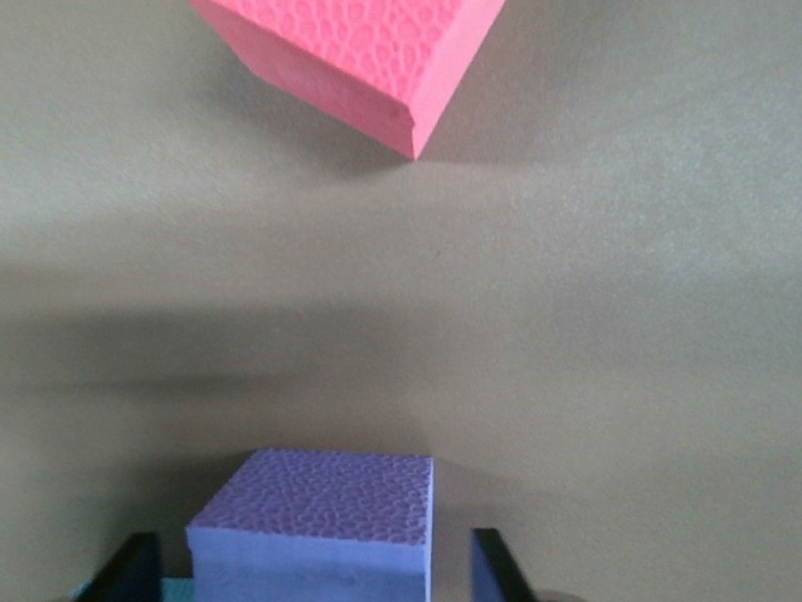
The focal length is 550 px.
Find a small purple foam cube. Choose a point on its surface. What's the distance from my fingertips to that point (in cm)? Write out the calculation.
Where the fingertips would meet: pixel (315, 541), depth ≈ 16.4 cm
Small purple foam cube: pixel (309, 546), depth ≈ 12.5 cm
Ahead = object depth - fingertip depth = 12.5 - 16.4 = -3.9 cm
Right of the fingertips ≈ 0.1 cm
Down from the fingertips ≈ -1.3 cm
Total distance = sqrt(ahead^2 + right^2 + down^2) = sqrt((-3.9)^2 + 0.1^2 + (-1.3)^2) = 4.1 cm
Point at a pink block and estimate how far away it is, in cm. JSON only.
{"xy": [381, 64], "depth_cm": 11.0}
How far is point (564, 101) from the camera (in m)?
0.162
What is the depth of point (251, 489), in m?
0.153
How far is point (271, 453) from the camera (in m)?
0.184
